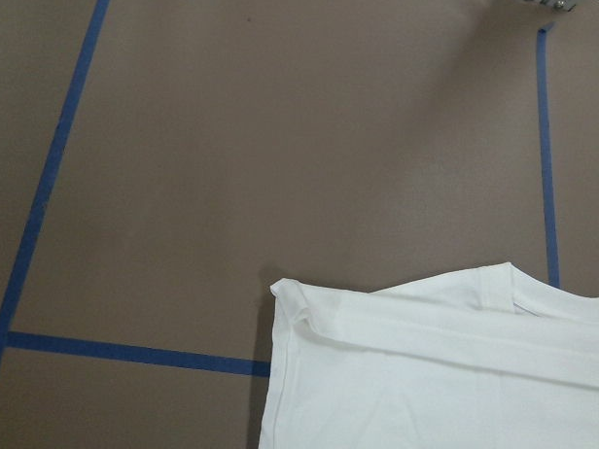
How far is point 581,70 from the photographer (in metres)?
0.43

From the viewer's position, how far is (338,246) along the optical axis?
343mm

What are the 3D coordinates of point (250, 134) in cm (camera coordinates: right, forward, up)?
(-3.9, 35.9, 7.1)

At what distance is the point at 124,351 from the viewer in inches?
11.77

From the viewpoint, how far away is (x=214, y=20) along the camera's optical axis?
383mm

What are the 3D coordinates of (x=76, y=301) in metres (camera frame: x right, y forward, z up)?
(-0.149, 0.303, -0.052)

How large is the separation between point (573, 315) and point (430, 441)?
0.512 ft

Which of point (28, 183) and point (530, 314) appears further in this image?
point (530, 314)

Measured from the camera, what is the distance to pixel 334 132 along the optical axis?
0.37 metres

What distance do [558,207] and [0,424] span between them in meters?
0.44

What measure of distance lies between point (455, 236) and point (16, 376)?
12.79 inches

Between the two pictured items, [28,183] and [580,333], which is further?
[580,333]

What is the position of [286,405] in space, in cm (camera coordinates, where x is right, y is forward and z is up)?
(-0.9, 30.3, -12.2)

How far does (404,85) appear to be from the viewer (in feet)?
1.30

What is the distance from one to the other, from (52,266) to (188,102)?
0.16m

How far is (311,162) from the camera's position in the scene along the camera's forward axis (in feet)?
1.18

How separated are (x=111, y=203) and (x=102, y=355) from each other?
10.5 centimetres

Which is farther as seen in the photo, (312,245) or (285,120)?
(285,120)

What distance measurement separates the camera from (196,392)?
29.9 cm

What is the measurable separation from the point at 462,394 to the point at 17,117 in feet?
1.25

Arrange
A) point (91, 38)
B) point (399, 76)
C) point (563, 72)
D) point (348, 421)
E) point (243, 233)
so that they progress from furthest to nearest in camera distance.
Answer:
point (563, 72) → point (399, 76) → point (91, 38) → point (243, 233) → point (348, 421)

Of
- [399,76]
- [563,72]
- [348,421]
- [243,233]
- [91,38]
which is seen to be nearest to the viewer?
[348,421]

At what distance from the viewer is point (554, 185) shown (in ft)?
1.28
